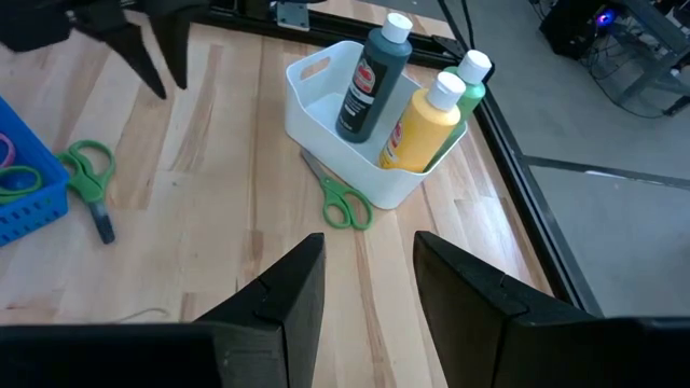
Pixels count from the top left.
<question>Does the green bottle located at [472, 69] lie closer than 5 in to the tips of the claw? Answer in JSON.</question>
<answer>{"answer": false}</answer>
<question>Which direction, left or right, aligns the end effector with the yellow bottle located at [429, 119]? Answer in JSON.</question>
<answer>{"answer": "right"}</answer>
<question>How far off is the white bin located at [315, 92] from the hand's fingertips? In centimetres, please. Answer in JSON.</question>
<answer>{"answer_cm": 39.3}</answer>
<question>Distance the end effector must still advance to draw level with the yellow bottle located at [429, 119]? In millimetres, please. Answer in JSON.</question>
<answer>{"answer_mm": 215}</answer>
